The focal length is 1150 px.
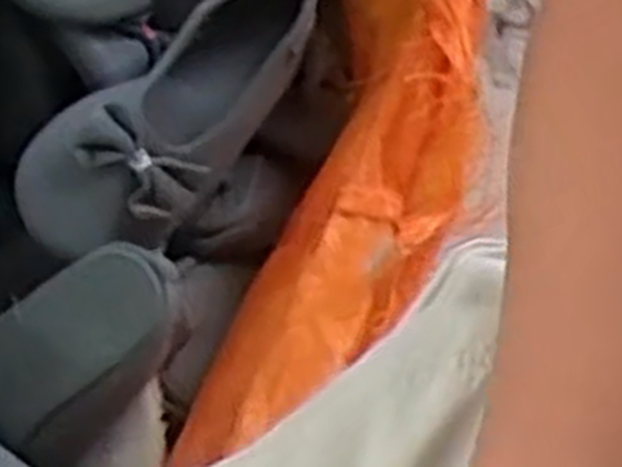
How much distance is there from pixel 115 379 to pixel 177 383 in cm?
5.8

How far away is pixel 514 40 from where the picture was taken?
103.1 cm

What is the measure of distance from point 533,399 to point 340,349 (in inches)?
11.20

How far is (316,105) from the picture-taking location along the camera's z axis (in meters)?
0.777

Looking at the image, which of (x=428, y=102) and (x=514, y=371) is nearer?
(x=514, y=371)

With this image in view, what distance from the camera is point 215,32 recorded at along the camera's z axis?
2.392 feet

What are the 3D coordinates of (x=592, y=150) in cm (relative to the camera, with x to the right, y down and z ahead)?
(8.1, -2.4, 32.6)

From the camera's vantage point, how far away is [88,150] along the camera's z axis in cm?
65.5

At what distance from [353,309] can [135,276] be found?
4.65 inches

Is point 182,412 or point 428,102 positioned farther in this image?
point 182,412

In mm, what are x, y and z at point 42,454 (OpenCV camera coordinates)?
(-145, 120, 646)

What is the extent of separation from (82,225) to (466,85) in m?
0.232

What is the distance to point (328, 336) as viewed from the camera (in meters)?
0.585

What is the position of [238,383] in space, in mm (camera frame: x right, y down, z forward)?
(-40, 84, 659)

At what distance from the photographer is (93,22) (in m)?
0.722

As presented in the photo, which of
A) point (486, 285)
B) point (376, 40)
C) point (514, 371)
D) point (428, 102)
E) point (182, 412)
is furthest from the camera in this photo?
point (376, 40)

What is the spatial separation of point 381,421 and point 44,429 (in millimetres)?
325

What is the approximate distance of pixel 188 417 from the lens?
0.669 meters

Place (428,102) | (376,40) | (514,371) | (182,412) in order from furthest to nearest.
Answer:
(376,40)
(182,412)
(428,102)
(514,371)

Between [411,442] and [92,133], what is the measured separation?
360 millimetres

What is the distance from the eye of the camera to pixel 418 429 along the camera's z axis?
13.96 inches

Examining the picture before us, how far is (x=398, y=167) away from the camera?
642 mm

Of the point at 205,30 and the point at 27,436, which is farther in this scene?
the point at 205,30
